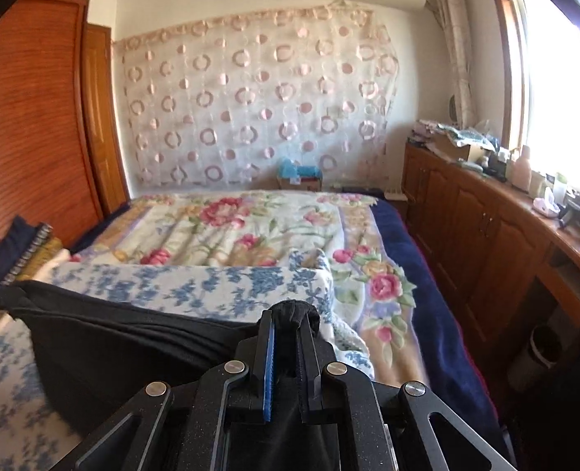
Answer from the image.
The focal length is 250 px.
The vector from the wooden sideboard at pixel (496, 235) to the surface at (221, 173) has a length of 200 cm.
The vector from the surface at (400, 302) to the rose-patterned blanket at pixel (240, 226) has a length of 70 cm.
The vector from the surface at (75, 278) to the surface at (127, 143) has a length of 212 cm.
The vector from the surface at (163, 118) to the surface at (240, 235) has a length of 155 cm.
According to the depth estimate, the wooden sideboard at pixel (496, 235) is 89 cm from the camera.
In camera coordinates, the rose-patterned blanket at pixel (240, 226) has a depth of 107 cm.
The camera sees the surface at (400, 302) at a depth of 67 cm.
